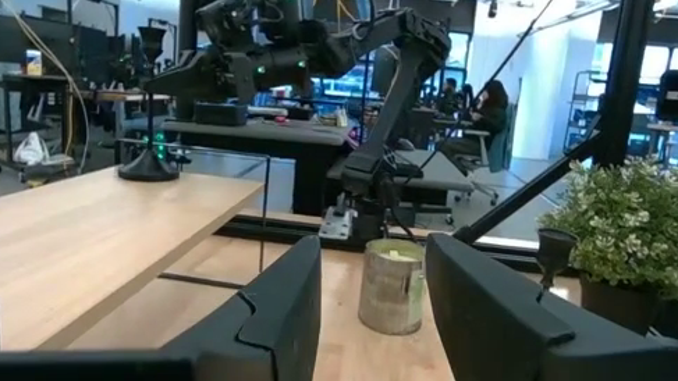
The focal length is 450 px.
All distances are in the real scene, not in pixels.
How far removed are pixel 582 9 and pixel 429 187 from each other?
14.452 ft

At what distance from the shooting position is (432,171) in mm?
1186

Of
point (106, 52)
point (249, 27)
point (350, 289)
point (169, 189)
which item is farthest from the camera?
point (106, 52)

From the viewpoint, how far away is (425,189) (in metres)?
1.10

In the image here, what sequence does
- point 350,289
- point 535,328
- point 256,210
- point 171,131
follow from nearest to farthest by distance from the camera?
point 535,328, point 350,289, point 256,210, point 171,131

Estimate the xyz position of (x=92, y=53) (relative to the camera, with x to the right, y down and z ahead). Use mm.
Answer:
(-2488, -1383, 4403)

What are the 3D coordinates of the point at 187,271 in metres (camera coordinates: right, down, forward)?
(-0.209, 0.112, 0.620)

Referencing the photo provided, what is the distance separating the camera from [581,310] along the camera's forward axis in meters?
0.07

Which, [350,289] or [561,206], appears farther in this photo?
[350,289]

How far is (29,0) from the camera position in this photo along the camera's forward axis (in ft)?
14.29

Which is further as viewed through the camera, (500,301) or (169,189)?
(169,189)

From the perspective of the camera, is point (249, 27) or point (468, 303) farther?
point (249, 27)

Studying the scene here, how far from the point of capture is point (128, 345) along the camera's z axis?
0.45 m

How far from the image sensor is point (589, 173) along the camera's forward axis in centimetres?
54.4

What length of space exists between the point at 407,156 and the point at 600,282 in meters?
0.85

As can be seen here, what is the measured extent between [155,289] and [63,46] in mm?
4664

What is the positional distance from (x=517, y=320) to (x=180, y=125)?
3.812ft

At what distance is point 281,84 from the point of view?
0.57m

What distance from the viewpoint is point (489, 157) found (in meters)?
4.81

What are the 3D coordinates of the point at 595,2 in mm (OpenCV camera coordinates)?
(2537, -1872, 4414)

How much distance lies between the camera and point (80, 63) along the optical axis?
169.03 inches

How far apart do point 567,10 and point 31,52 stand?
17.384 ft

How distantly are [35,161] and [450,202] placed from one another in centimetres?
397.8
